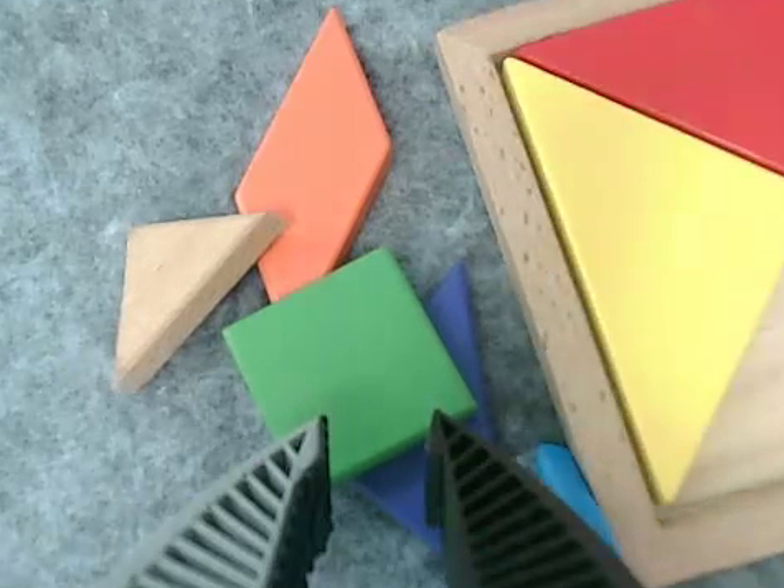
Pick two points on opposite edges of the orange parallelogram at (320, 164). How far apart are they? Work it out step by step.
True span ≈ 2.7 cm
Endpoints: (266, 136), (376, 193)
Span in pixels = √((376 - 266)² + (193 - 136)²) = 124 px
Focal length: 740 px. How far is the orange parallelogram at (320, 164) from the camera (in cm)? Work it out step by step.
Depth = focal length · true span / span in pixels = 740 · 2.7 / 124 = 16.1 cm
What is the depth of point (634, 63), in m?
0.156
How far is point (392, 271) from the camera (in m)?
0.139
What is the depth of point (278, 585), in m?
0.092
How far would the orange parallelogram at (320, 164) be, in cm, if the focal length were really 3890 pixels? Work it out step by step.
Depth = focal length · true span / span in pixels = 3890 · 2.7 / 124 = 84.7 cm
